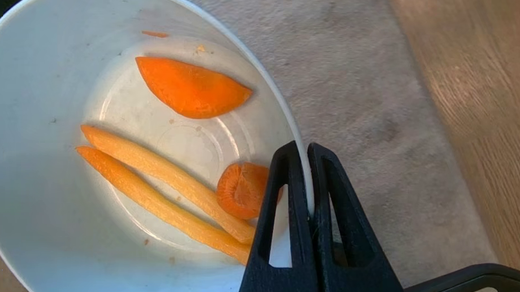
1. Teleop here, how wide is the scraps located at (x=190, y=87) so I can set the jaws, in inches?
Roughly 0.8 in.
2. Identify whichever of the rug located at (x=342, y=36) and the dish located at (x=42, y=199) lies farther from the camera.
The rug is more distant.
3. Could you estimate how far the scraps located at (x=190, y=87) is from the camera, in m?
The depth is 0.135 m.
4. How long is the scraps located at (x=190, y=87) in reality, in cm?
Estimated 3.9 cm.
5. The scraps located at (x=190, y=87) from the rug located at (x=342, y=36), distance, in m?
Looks like 0.629 m.
